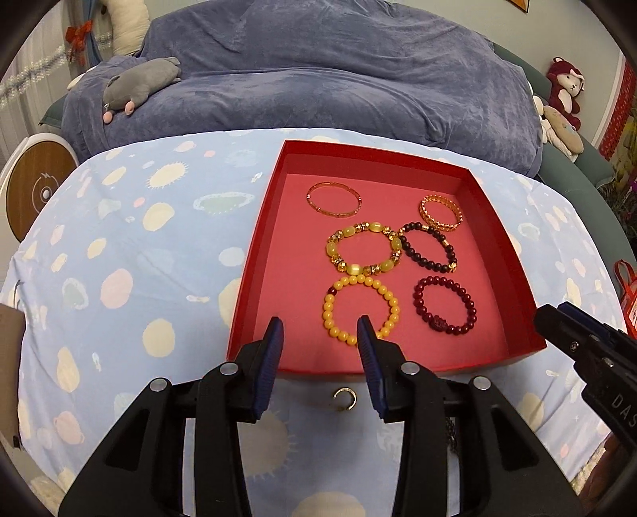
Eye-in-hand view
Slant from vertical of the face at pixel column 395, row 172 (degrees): 4
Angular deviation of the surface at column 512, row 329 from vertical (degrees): 1
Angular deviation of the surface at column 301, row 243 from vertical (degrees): 89
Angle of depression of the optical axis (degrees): 54
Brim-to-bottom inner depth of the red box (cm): 4.4
